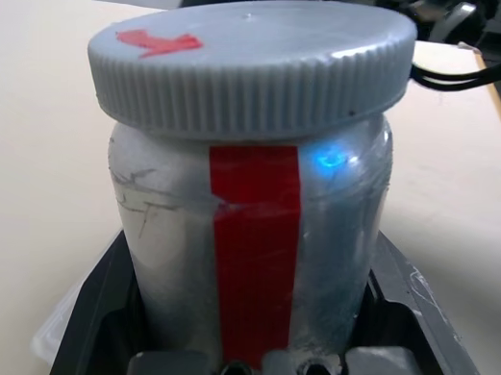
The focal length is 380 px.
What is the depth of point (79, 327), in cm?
7.6
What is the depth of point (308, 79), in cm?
5.1
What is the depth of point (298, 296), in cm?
7.1
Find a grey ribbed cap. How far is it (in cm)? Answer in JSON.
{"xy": [253, 62], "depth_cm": 5.0}
